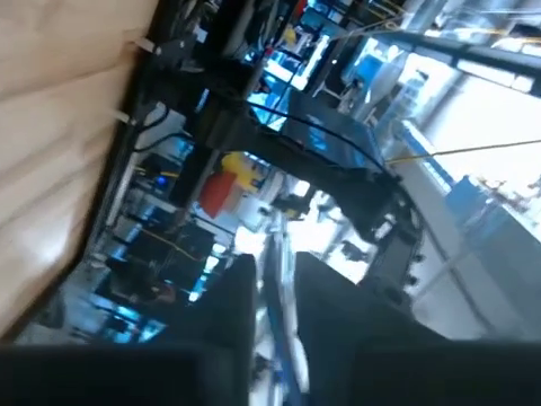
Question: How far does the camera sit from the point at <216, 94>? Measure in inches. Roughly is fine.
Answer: 20 inches

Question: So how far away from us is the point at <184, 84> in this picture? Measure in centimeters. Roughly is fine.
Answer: 51 centimeters

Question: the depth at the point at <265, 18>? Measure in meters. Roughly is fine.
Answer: 0.88 meters

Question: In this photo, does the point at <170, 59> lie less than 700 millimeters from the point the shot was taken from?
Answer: yes

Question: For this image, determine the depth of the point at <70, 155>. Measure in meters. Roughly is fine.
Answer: 0.42 meters

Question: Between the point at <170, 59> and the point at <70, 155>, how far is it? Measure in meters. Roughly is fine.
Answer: 0.20 meters

